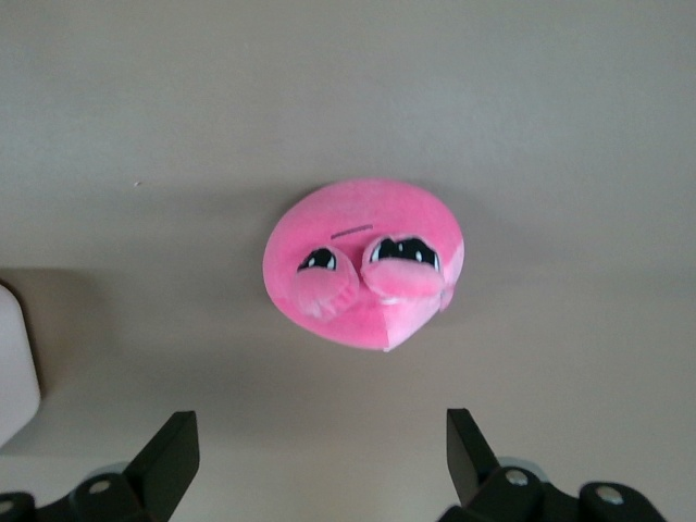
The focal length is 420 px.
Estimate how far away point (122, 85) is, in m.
0.431
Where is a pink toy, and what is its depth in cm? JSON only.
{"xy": [363, 260], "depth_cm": 29.7}
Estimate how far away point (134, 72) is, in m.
0.427
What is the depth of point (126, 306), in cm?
49.5
